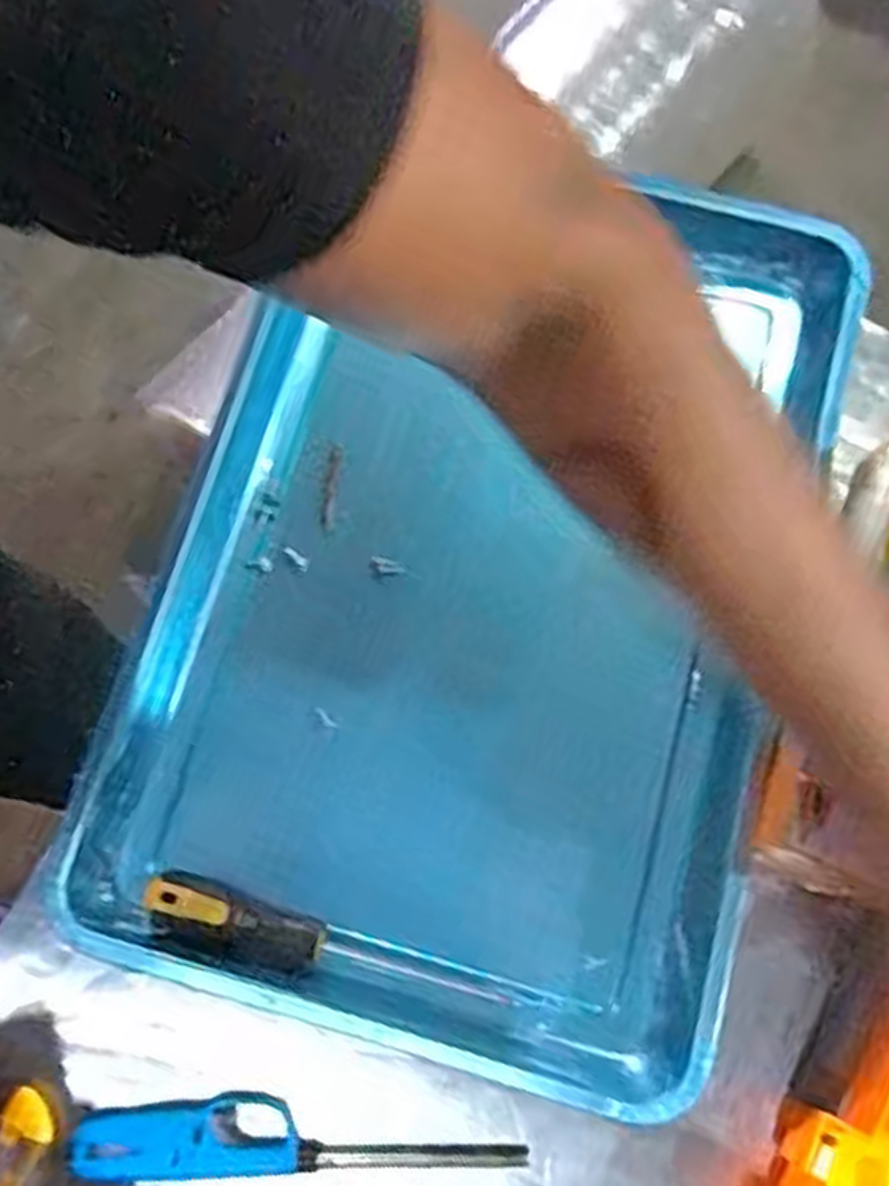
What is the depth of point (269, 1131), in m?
0.604
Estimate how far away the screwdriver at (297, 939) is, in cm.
63.7
